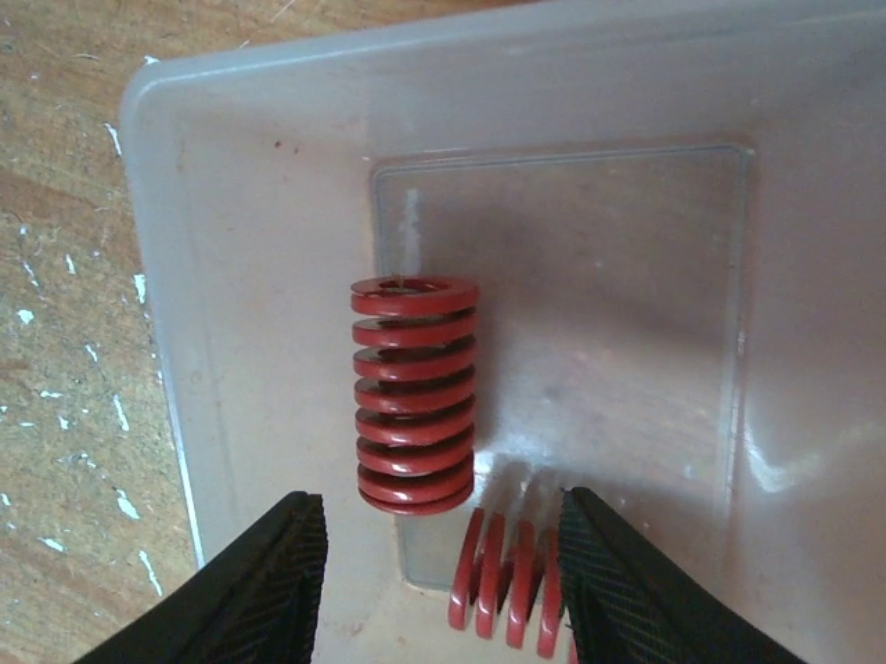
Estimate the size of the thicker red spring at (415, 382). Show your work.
Physical span ≈ 5.5 cm
Opposite edges: (415, 277), (415, 513)
Span in the image = 513 − 277 = 236 px
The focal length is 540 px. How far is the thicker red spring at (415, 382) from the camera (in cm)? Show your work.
Distance = focal length × physical span / span in the image = 540 × 5.5 / 236 = 12.6 cm
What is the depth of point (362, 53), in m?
0.063
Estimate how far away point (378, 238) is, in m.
0.143
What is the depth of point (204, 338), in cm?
16.6
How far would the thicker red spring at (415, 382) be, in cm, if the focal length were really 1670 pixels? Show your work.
Distance = focal length × physical span / span in the image = 1670 × 5.5 / 236 = 38.9 cm
